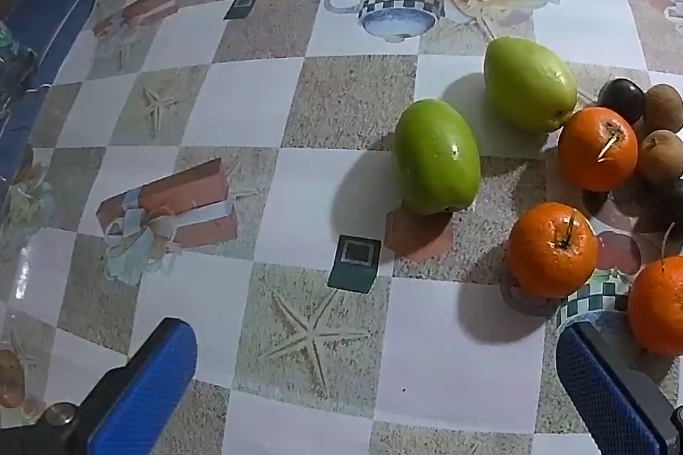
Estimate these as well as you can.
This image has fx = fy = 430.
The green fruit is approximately 3.5 centimetres in width.
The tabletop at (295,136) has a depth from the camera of 22.7 centimetres.
